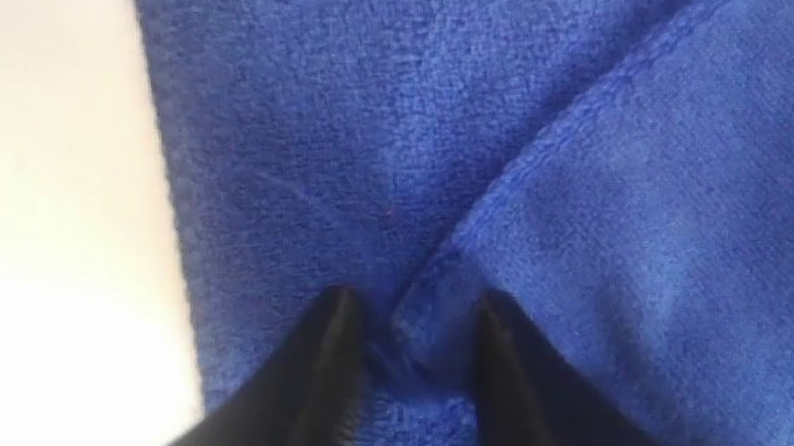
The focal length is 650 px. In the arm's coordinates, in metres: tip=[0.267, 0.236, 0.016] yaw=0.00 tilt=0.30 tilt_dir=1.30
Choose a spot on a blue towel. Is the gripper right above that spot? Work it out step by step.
Blue towel: pixel (365, 77)
Spot straight below the gripper: (411, 336)
Error right in the image ≈ -0.010 m
Error up in the image ≈ 0.049 m
Image right, in the arm's axes = (cos(yaw), sin(yaw)) = (cos(0.00), sin(0.00)) = (1.000, 0.000)
Image up, in the arm's axes = (-sin(yaw), cos(yaw)) = (0.000, 1.000)
Move = error right × image right + error up × image up = -0.010 × (1.000, 0.000) + 0.049 × (0.000, 1.000) = (-0.010, 0.049) m
New position = tip + move = (0.267, 0.236) + (-0.010, 0.049) = (0.257, 0.285) m
Distance to move = √((-0.010)² + 0.049²) = 0.050 m
Lined up (within 0.02 m)? 0.050 ≥ 0.02, so no
